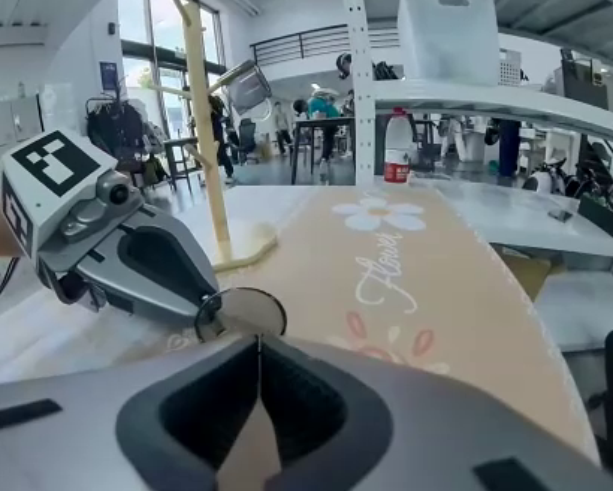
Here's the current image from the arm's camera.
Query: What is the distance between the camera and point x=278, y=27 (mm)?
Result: 4321
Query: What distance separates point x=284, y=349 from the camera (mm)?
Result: 93
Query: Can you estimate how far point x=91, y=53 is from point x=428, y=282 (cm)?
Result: 401.0
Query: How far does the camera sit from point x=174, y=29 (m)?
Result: 2.700
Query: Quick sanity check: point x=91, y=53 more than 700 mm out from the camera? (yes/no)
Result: Yes
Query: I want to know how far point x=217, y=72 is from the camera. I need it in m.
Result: 4.024
